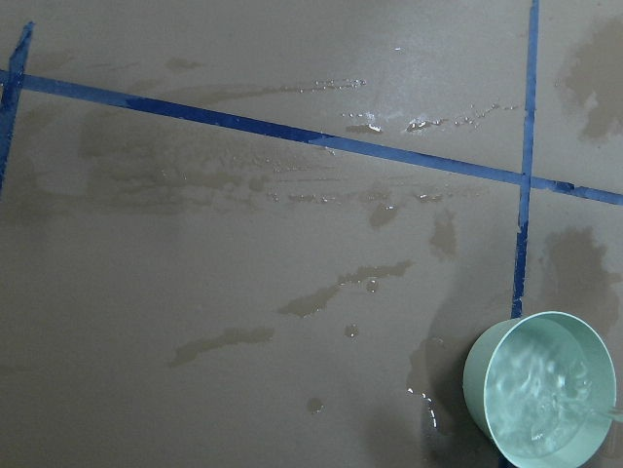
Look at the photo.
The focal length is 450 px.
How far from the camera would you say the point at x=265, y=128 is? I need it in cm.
~33.4 cm

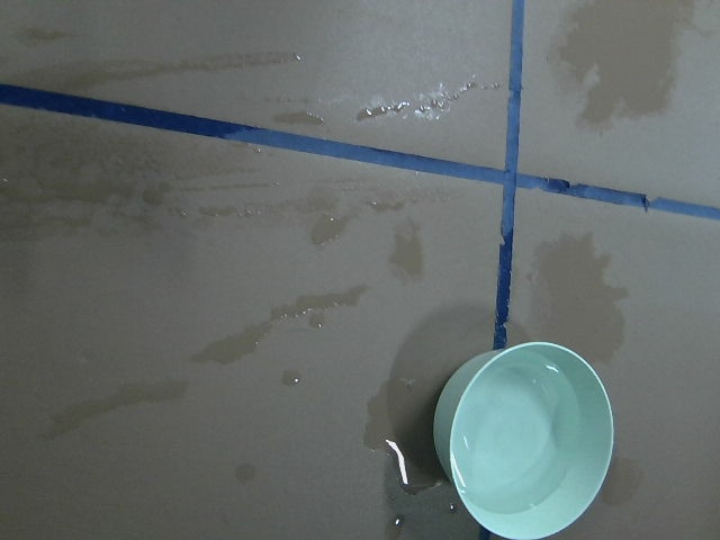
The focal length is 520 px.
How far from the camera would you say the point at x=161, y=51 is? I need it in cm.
~29.1 cm

